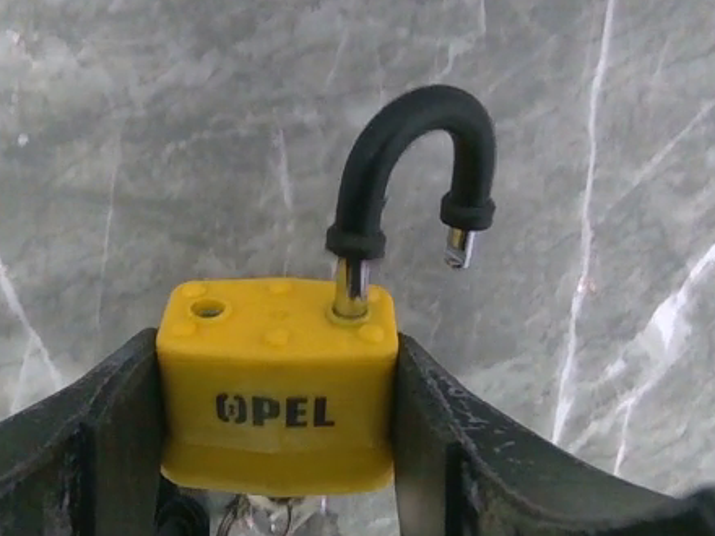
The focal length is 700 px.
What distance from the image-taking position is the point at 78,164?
5.74 inches

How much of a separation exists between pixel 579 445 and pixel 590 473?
11.3 centimetres

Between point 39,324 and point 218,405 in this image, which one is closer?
point 218,405

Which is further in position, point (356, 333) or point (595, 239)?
point (595, 239)

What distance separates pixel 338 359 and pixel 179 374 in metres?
0.03

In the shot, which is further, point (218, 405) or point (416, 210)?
point (416, 210)

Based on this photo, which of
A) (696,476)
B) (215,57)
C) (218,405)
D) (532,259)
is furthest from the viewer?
(696,476)

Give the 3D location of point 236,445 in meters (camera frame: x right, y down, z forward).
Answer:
(-0.022, 0.032, 0.127)

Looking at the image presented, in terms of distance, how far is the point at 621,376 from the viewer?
0.610 ft

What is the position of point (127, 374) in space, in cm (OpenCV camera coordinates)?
(-3.8, 1.7, 11.2)

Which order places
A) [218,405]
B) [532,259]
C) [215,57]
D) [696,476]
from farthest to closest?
[696,476]
[532,259]
[215,57]
[218,405]

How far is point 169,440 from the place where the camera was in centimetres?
12.8

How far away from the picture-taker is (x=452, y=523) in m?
0.08

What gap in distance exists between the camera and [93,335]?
153mm

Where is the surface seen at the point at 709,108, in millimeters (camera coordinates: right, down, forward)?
(87, -40, 179)

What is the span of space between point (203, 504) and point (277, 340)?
0.211 feet

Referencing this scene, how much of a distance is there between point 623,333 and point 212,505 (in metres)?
0.11

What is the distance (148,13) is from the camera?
14.4 centimetres

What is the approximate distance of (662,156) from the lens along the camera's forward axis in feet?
0.58

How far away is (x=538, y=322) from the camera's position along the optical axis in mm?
178

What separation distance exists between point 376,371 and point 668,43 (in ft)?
0.37

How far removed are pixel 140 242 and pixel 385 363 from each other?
2.50 inches

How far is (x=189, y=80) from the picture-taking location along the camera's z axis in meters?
0.15
